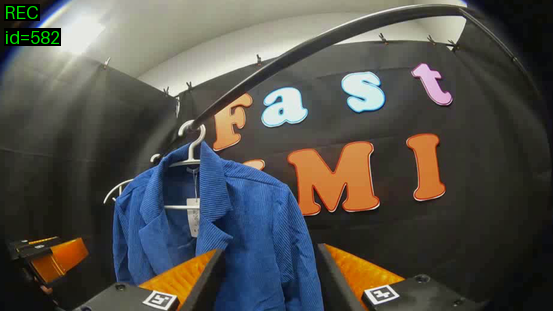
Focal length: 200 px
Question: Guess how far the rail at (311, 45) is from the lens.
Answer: 0.6 feet

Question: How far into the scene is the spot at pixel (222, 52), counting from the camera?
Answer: 4.9 feet

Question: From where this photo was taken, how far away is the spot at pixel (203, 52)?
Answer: 5.3 feet

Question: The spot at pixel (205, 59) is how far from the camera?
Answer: 5.1 feet

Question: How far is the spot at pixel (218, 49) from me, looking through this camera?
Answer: 5.0 feet

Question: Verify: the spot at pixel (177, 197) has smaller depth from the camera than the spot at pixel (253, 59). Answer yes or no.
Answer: yes

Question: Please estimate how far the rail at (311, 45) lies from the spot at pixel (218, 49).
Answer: 5.9 feet

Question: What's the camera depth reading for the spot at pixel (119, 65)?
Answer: 5.1 feet

